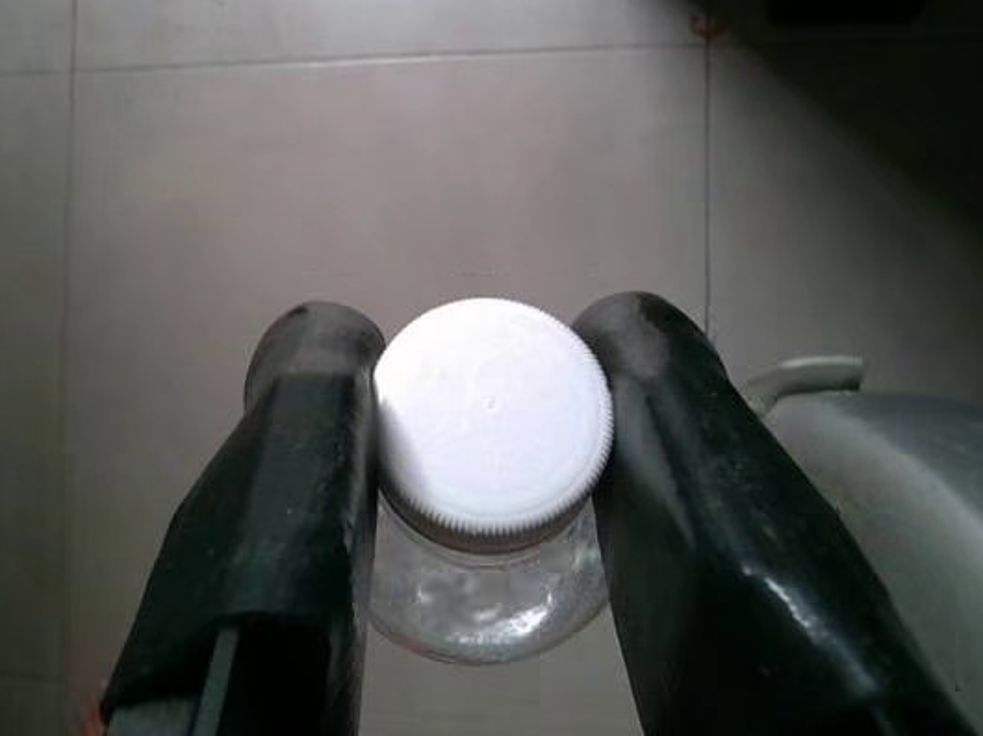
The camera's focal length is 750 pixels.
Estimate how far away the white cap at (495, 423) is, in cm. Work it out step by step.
Real size: about 2.8 cm
Endpoints: (486, 300), (504, 544)
Size in pixels = sqrt((504 - 486)^2 + (544 - 300)^2) = 245 px
Distance = focal length * real size / size in pixels = 750 * 2.8 / 245 = 8.6 cm
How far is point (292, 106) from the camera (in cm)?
68.3
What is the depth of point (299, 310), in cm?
9.4
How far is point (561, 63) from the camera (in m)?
0.645
